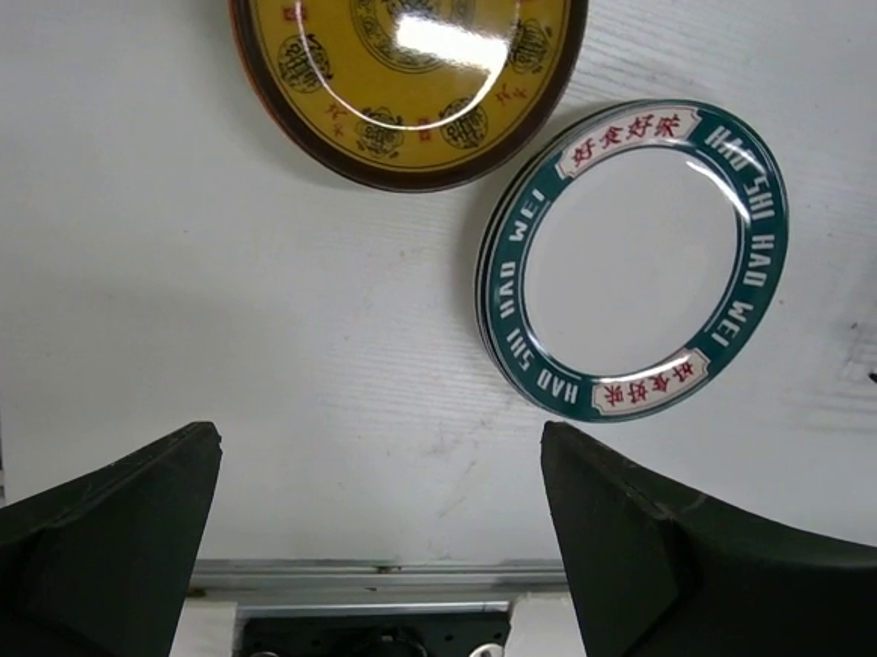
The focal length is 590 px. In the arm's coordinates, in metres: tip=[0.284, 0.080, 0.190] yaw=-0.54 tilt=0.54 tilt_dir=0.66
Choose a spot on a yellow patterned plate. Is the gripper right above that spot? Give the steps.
Yellow patterned plate: pixel (406, 94)
Where the gripper would land: (316, 275)
Error right in the picture ≈ 0.043 m
Error up in the picture ≈ 0.086 m
Picture right, in the arm's axes = (cos(yaw), sin(yaw)) = (cos(-0.54), sin(-0.54)) = (0.858, -0.514)
Picture up, in the arm's axes = (-sin(yaw), cos(yaw)) = (0.514, 0.858)
Move = error right × picture right + error up × picture up = 0.043 × (0.858, -0.514) + 0.086 × (0.514, 0.858) = (0.081, 0.052) m
Goal = tip + move = (0.284, 0.080) + (0.081, 0.052) = (0.365, 0.132) m
Distance to move = √(0.081² + 0.052²) = 0.096 m
Lined up (within 0.02 m)? 0.096 ≥ 0.02, so no
